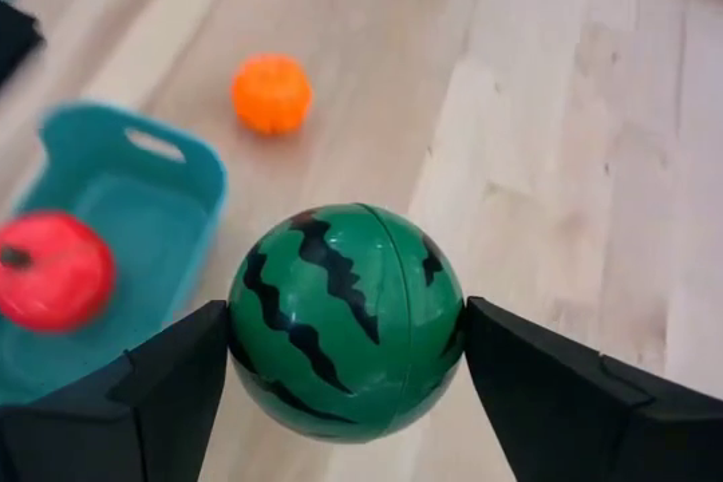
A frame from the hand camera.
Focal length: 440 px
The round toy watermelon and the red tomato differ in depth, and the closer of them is the round toy watermelon.
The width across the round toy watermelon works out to 0.049 meters.
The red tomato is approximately 0.058 meters in width.
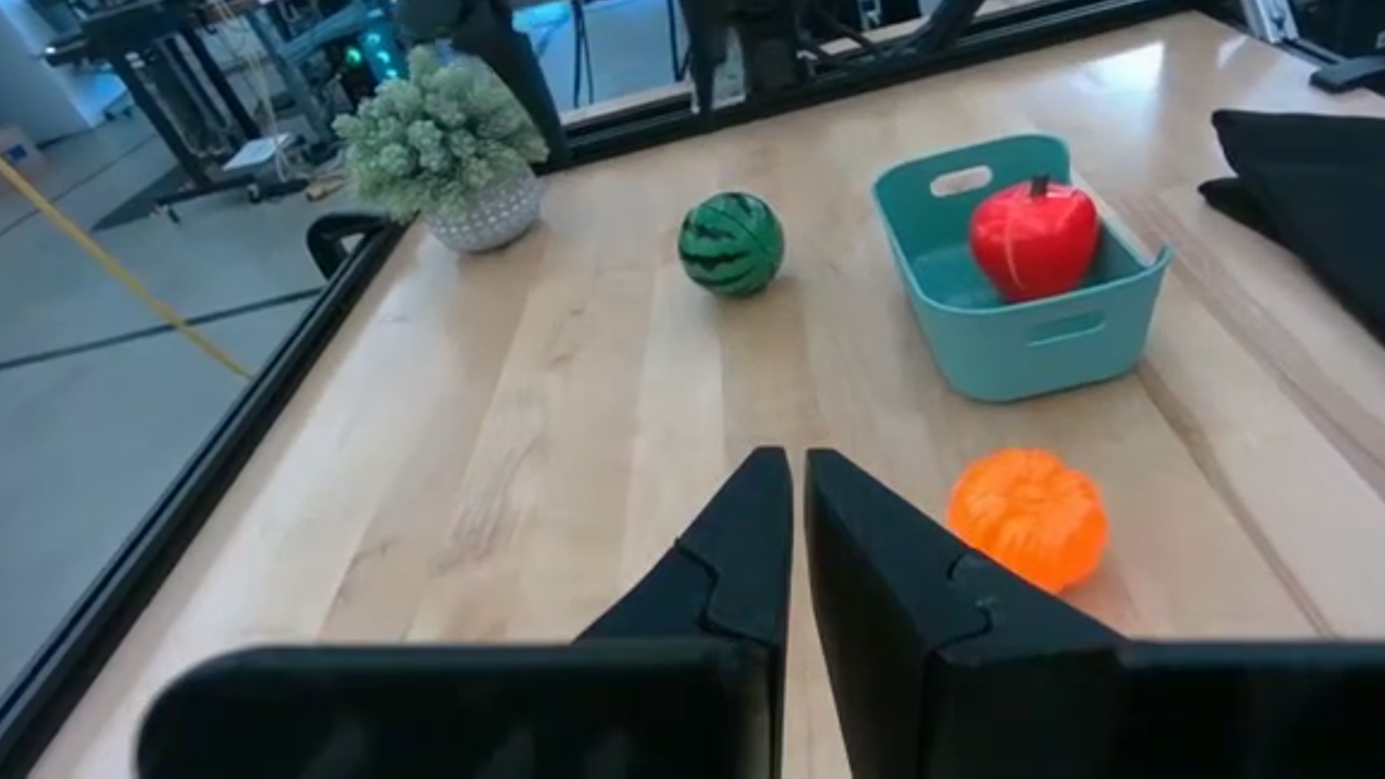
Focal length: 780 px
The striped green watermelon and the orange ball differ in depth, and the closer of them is the orange ball.
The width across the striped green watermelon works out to 0.060 meters.
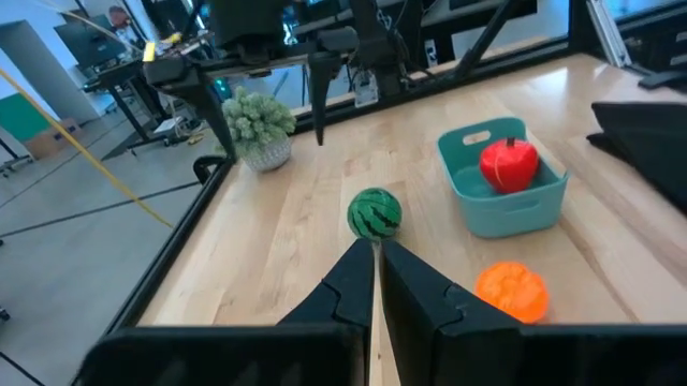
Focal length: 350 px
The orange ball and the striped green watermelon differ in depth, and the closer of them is the orange ball.
